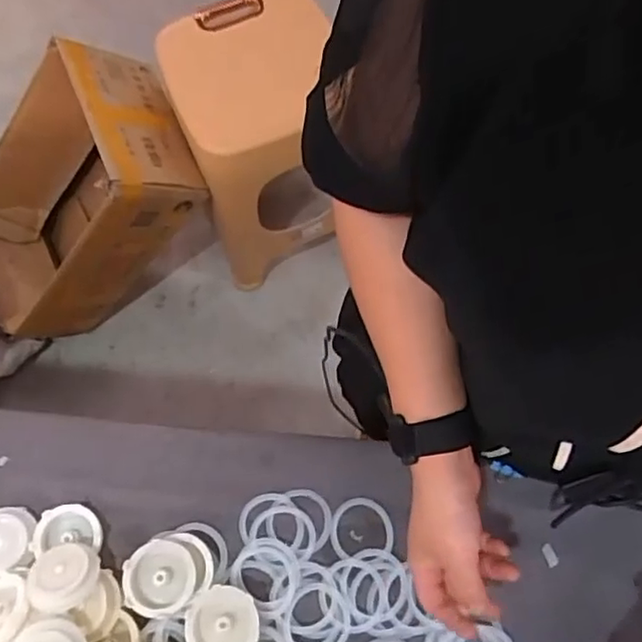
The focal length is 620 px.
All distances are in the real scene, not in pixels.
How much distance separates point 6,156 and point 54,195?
0.431 ft

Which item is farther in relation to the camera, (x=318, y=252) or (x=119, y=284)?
(x=318, y=252)

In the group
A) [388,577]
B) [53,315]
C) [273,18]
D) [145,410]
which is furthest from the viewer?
[145,410]

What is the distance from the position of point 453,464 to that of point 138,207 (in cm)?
78.8

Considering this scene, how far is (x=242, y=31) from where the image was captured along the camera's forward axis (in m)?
1.095

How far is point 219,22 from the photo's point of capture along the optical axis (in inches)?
42.79

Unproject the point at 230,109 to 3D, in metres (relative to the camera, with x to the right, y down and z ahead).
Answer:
(-0.169, -0.395, 1.159)

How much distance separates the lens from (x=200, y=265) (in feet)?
4.830

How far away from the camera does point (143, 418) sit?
1359mm

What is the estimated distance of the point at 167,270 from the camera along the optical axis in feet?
5.015

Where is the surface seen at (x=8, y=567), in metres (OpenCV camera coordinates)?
(-0.273, 0.216, 0.541)

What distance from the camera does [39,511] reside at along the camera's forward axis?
569 millimetres

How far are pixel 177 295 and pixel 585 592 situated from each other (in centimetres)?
110.2

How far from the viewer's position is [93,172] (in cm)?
129.5

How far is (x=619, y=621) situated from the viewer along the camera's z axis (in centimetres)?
53.0

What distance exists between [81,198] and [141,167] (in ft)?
1.401

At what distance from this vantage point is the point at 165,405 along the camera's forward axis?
1365 mm

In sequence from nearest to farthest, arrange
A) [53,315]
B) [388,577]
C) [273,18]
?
[388,577], [273,18], [53,315]

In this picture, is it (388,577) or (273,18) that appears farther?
(273,18)

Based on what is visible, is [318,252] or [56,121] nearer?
[56,121]

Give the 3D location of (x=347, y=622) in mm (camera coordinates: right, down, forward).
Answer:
(23, 258, 531)

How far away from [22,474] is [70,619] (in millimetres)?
144

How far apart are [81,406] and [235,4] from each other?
0.861m
